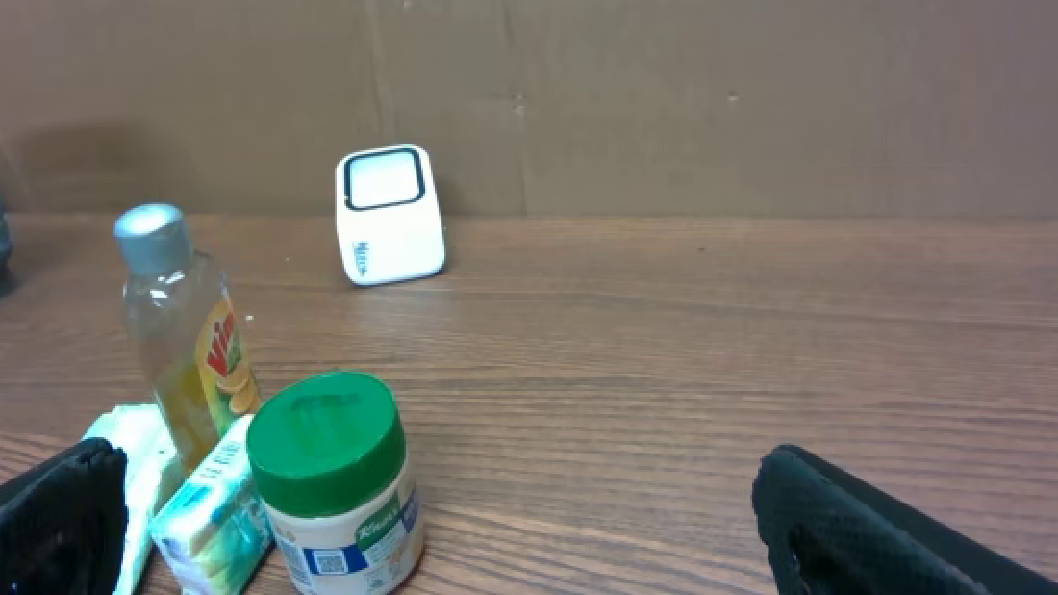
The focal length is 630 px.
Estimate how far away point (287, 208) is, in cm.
75.6
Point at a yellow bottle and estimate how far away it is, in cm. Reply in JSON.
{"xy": [185, 336], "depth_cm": 30.7}
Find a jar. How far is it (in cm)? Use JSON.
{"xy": [326, 434], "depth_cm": 26.3}
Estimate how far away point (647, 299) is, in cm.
48.0
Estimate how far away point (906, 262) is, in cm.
48.3
